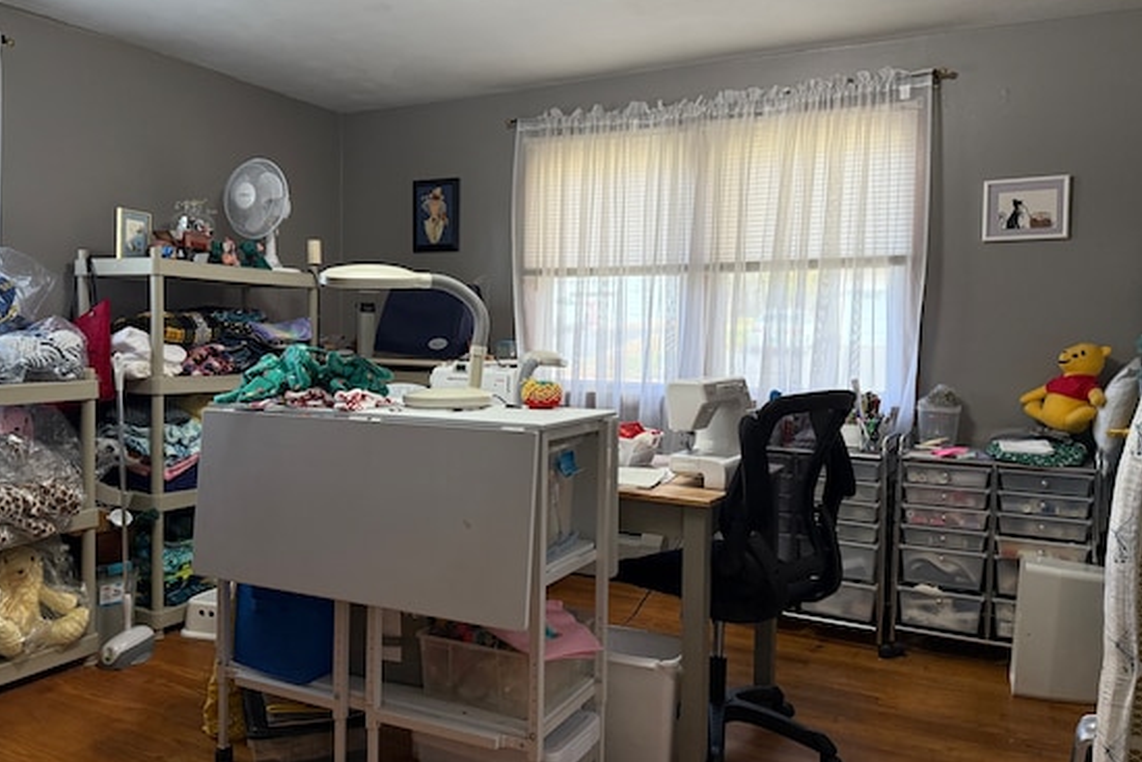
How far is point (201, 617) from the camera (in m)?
3.375
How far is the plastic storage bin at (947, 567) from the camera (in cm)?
327.7
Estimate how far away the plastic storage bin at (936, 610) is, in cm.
326.8
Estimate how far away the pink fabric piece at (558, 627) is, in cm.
209.2
